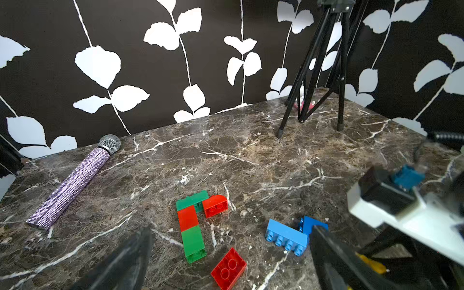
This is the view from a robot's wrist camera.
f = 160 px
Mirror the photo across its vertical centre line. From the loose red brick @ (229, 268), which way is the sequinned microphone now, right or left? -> right
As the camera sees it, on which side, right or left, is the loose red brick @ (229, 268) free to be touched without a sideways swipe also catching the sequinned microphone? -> right
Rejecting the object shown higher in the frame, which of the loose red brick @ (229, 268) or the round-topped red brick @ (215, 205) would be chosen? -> the loose red brick
